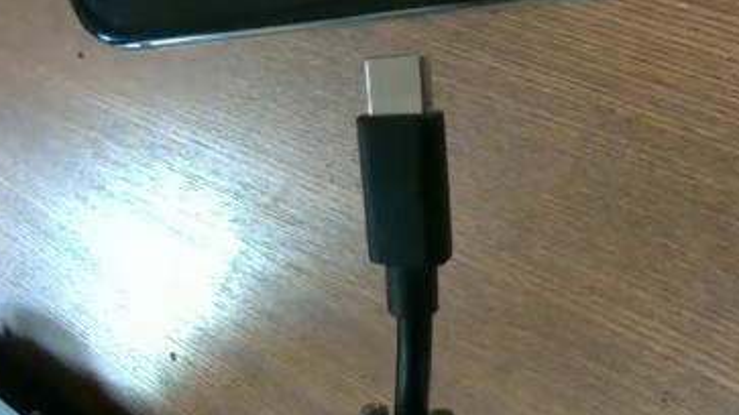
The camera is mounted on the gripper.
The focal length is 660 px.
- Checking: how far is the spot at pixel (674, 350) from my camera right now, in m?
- 0.20 m
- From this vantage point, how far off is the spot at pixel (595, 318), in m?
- 0.21 m
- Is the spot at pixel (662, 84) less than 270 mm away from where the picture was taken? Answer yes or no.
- yes
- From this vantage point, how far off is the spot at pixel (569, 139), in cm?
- 21 cm
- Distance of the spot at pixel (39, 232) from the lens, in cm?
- 35 cm
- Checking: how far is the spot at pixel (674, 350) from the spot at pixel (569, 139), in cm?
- 8 cm
